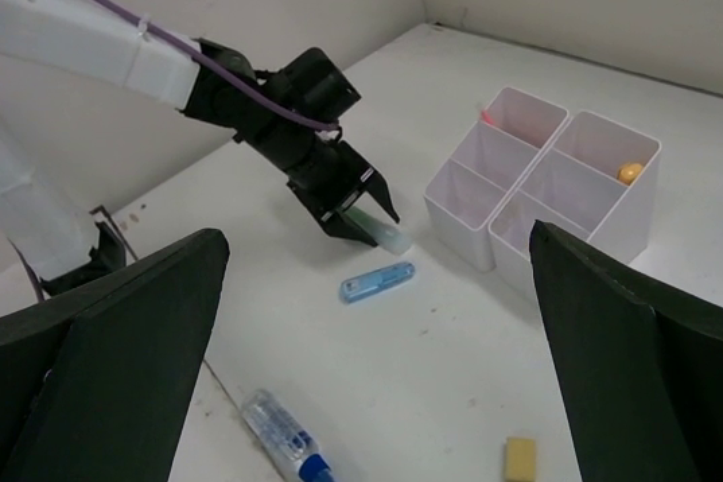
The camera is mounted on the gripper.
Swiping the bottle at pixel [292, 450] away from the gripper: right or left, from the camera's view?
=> left
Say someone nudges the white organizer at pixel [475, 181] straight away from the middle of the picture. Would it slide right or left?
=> right
